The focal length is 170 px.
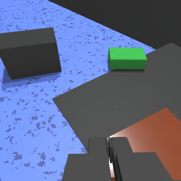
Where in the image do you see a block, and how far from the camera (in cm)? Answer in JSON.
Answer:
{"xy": [127, 58], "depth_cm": 24.7}

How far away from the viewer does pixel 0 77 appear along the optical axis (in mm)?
253

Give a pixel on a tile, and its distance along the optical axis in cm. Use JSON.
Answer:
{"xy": [170, 146], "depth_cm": 16.9}

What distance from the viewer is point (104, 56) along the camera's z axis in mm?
287

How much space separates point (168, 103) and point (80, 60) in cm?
15.3

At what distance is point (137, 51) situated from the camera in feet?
0.854

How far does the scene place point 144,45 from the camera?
309 millimetres

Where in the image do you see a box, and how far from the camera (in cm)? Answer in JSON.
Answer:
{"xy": [29, 52], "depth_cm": 22.3}

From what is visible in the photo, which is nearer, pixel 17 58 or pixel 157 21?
pixel 17 58

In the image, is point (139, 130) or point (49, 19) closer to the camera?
point (139, 130)

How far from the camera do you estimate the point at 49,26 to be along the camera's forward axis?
0.360m

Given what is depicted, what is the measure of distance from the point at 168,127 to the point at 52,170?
0.433 ft

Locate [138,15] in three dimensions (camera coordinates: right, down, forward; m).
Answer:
(0.189, -0.295, 0.645)

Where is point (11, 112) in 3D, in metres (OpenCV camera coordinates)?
(-0.098, 0.028, 0.208)

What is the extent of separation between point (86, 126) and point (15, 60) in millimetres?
131

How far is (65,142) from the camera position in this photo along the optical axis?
18.1 cm

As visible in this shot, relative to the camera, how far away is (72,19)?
1.259 ft

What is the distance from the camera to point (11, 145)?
0.180 meters

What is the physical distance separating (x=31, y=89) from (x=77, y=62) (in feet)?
0.284

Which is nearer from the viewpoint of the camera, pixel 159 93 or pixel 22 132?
pixel 22 132
